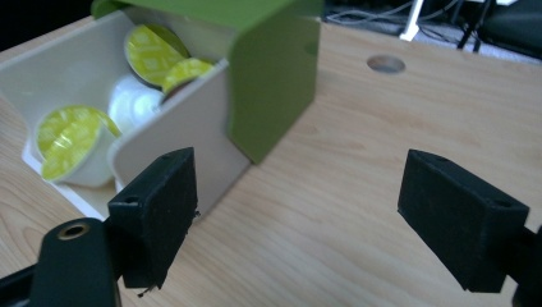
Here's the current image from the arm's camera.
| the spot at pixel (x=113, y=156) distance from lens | 0.131 m. |
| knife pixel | No knife visible. |
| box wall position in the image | (x=185, y=120) |
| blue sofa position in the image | No blue sofa in view. |
